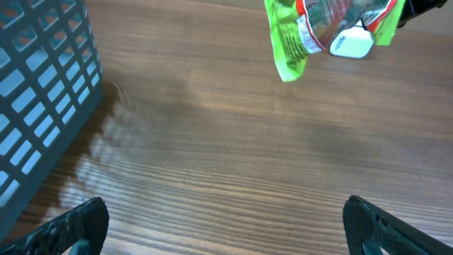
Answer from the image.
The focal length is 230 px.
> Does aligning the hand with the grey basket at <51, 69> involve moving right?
No.
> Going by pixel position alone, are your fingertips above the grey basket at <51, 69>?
No.
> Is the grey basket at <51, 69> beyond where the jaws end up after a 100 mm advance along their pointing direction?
Yes.
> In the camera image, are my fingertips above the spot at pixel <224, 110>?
No.
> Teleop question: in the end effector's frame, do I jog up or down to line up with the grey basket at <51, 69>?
Up.
